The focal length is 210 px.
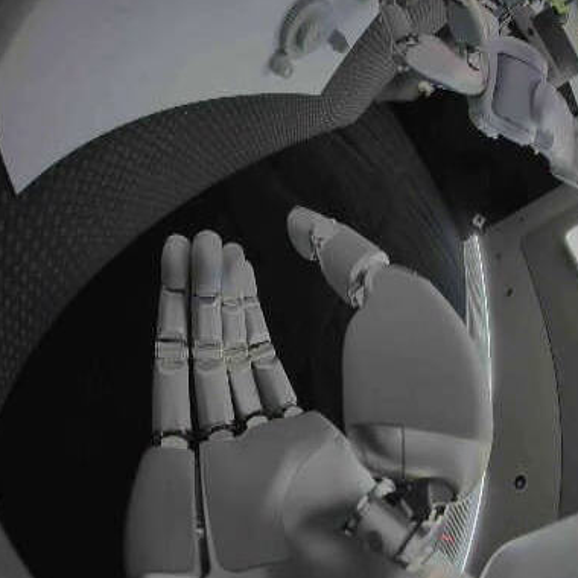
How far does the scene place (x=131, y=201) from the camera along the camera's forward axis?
0.535 feet

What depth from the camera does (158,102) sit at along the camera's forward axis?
0.111 m

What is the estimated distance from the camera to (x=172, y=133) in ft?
0.491

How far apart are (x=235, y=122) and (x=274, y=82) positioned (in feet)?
0.198

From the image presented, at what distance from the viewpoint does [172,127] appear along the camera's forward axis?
0.145 meters

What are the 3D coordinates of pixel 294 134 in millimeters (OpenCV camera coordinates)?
(8, -256, 381)

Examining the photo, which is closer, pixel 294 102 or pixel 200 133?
pixel 200 133

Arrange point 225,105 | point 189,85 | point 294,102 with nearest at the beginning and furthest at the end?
point 189,85 → point 225,105 → point 294,102

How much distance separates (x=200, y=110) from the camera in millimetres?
155

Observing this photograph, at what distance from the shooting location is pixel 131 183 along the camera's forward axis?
148 millimetres

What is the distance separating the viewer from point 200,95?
0.449 ft

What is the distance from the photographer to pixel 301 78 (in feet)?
0.737

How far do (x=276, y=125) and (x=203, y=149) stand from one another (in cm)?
14.5

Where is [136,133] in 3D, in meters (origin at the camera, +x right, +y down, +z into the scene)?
(-0.119, -0.096, 0.117)

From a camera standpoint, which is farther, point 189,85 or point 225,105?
point 225,105

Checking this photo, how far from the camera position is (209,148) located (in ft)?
0.697

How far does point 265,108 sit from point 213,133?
83 millimetres

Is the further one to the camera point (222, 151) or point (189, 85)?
point (222, 151)

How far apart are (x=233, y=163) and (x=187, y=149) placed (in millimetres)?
113

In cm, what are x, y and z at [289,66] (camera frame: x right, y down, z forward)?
(-0.2, -18.0, 16.1)

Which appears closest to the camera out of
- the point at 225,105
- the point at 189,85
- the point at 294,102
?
the point at 189,85

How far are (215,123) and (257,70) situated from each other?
63mm
